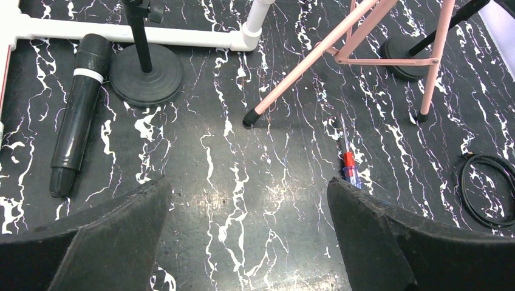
**Question:** Looking from the camera, on which side of the pink tripod leg at (310,60) would you fail to find the black microphone at (93,54), right or left?
A: right
B: left
**Answer:** A

**Question:** After rotating the image a quarter turn to the right, would the black microphone at (93,54) sit below or above the pink tripod leg at (310,60)?
A: above
B: below
**Answer:** A

